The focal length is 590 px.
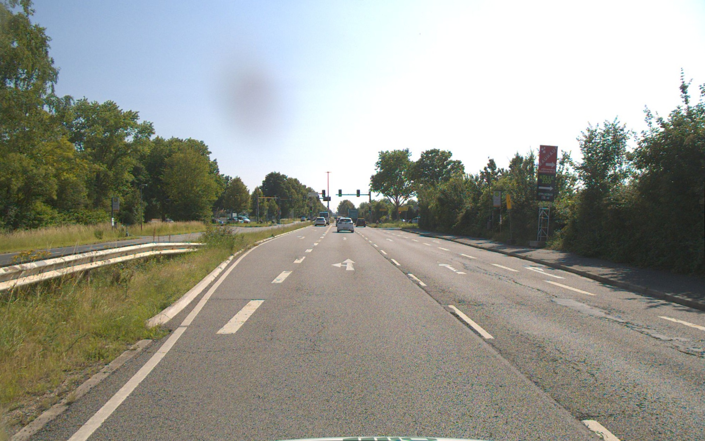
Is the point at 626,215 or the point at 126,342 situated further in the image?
the point at 626,215

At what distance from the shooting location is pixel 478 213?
50.0 meters

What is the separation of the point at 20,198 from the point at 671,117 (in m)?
54.5

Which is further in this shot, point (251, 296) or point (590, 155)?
point (590, 155)

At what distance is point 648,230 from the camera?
20465 mm

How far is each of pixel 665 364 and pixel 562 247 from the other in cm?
2249

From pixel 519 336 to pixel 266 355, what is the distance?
348 centimetres

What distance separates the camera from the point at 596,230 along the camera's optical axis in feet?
82.9

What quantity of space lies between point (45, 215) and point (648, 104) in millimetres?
52843

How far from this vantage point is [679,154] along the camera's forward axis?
57.0ft

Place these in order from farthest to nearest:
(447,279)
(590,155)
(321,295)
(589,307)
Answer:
(590,155)
(447,279)
(321,295)
(589,307)

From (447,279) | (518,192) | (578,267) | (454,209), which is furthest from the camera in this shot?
(454,209)

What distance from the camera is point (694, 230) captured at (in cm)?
1732

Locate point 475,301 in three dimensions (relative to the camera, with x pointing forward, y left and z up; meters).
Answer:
(11.61, -2.30, -1.57)

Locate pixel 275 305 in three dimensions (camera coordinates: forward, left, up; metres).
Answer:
(10.70, 1.49, -1.53)

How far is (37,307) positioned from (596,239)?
22093 millimetres

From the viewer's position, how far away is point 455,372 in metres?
6.24

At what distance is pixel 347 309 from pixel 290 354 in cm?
337

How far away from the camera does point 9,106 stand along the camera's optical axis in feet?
97.5

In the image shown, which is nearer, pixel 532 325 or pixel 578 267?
pixel 532 325

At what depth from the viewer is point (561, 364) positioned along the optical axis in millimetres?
6684

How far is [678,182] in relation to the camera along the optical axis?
705 inches

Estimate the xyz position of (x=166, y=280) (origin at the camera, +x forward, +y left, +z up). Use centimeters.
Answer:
(1202, 388, -122)
